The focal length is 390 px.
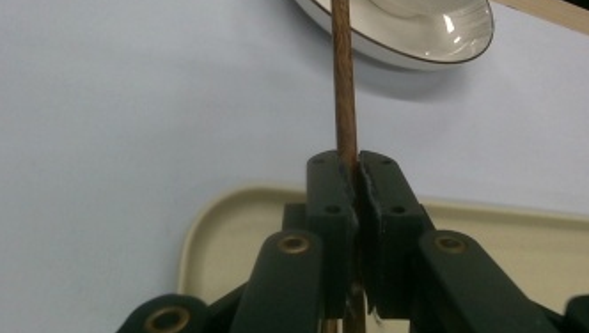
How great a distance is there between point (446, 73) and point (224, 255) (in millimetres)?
214

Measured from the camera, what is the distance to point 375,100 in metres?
0.239

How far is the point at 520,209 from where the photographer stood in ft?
0.723

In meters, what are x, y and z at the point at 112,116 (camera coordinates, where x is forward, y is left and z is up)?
(0.174, 0.081, 0.023)

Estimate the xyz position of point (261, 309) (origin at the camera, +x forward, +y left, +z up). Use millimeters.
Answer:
(53, 4, -20)

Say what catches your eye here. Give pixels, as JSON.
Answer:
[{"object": "brown chopstick", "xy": [341, 71]}]

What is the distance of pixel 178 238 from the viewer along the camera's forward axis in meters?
0.160

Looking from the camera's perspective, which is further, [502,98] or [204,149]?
[502,98]

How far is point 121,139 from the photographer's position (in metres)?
0.171

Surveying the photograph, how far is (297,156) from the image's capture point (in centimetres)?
19.9

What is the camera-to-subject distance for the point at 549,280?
0.214 metres

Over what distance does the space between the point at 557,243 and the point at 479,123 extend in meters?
0.092

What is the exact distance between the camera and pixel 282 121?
206 mm

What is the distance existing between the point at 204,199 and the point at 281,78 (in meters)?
0.087

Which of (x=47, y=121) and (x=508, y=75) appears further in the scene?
(x=508, y=75)

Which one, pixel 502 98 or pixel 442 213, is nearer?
pixel 442 213

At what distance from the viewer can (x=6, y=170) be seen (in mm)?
149

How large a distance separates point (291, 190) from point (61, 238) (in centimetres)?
9.1
